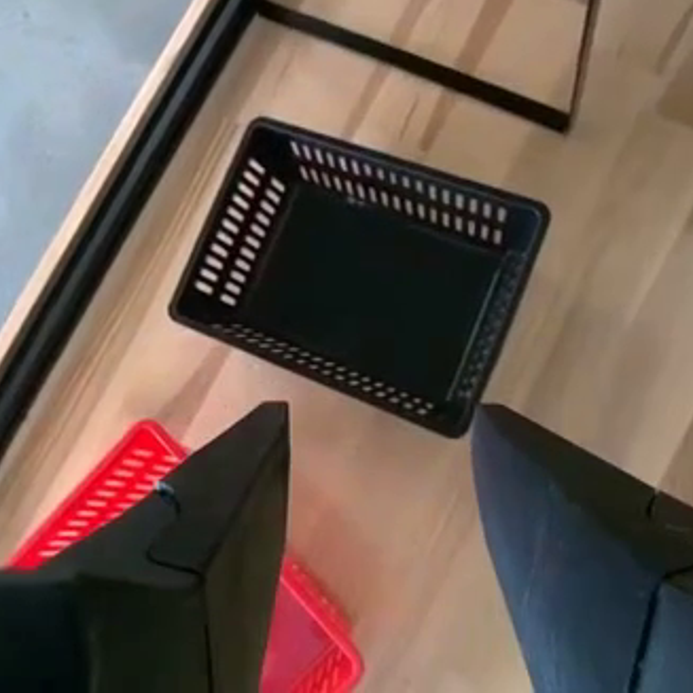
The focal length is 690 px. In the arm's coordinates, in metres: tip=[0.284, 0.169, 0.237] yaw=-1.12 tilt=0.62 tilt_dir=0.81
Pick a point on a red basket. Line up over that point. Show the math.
Red basket: pixel (107, 494)
Spot straight below the gripper: (474, 462)
Offset right in the image ≈ -0.182 m
Offset up in the image ≈ -0.016 m
Image right, in the arm's axes = (cos(yaw), sin(yaw)) = (cos(-1.12), sin(-1.12)) = (0.436, -0.900)
Image up, in the arm's axes = (-sin(yaw), cos(yaw)) = (0.900, 0.436)
Move = offset right · image right + offset up · image up = -0.182 · (0.436, -0.900) + (-0.016) · (0.900, 0.436) = (-0.094, 0.157) m
Goal = tip + move = (0.284, 0.169) + (-0.094, 0.157) = (0.190, 0.326) m
Length of the move = √((-0.094)² + 0.157²) = 0.183 m
Lined up already (within 0.02 m)? 0.183 ≥ 0.02, so no
